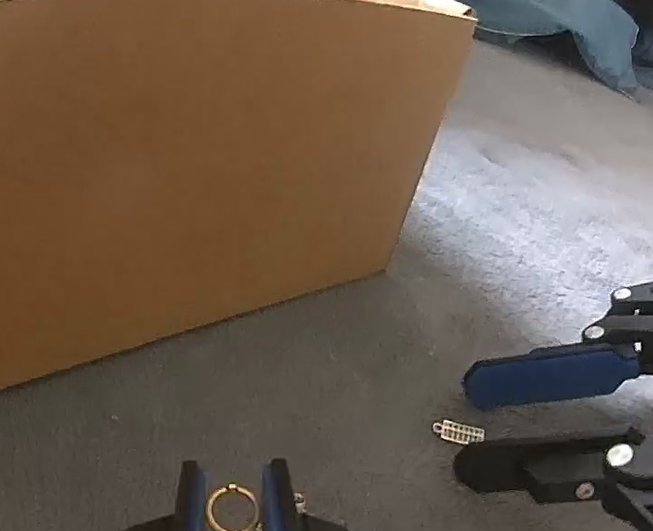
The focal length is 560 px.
range to the spot at x=361, y=13 = 5.3 inches
the spot at x=143, y=176 distance to camera = 4.9 inches
depth of the spot at x=281, y=55 = 5.0 inches
the spot at x=322, y=268 z distance from camera = 7.9 inches
measured depth of the spot at x=418, y=41 = 6.1 inches
Euclidean distance the spot at x=35, y=274 to the spot at x=322, y=268 = 4.1 inches
measured depth of the spot at x=35, y=274 = 4.8 inches
the spot at x=361, y=13 distance from the spot at x=143, y=176 = 2.7 inches
